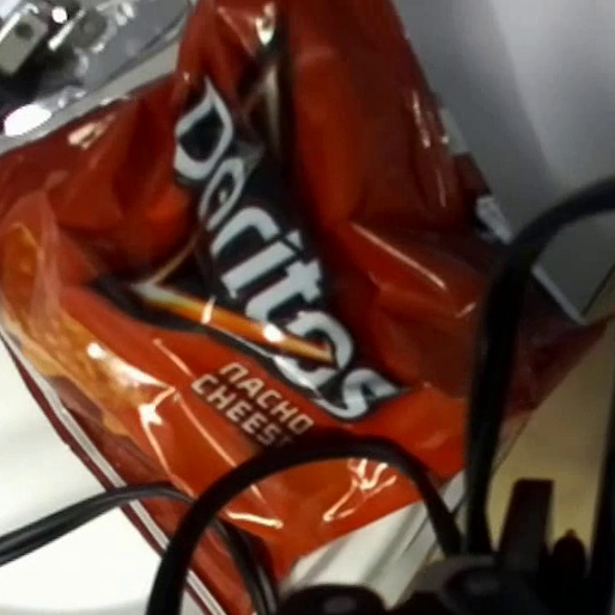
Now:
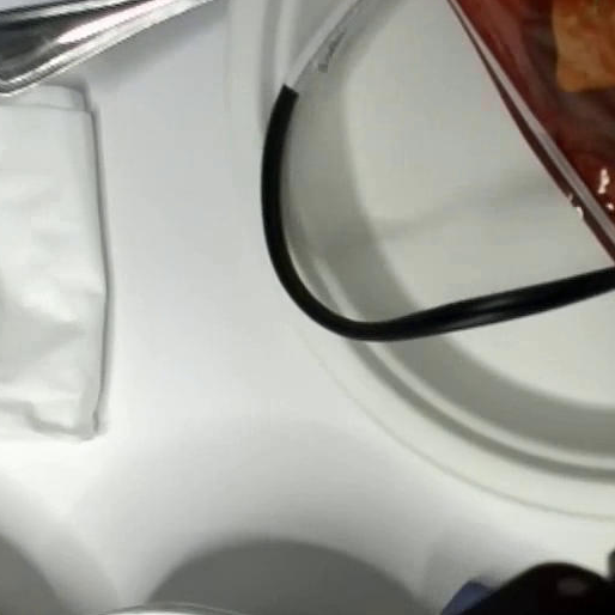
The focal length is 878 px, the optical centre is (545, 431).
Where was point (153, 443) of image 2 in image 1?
out of view
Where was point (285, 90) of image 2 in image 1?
out of view
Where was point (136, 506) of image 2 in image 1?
out of view
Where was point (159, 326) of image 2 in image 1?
out of view
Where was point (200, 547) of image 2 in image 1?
out of view
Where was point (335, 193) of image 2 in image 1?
out of view
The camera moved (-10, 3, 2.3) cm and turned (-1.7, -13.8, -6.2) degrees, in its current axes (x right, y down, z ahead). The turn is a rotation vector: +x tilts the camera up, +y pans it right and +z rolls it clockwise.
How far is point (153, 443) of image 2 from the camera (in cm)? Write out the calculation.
In image 1: out of view, so can't triangulate
Depth by eye ≈ 28.5 cm
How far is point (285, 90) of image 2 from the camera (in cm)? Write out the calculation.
In image 1: out of view, so can't triangulate
Depth by eye ≈ 24.6 cm
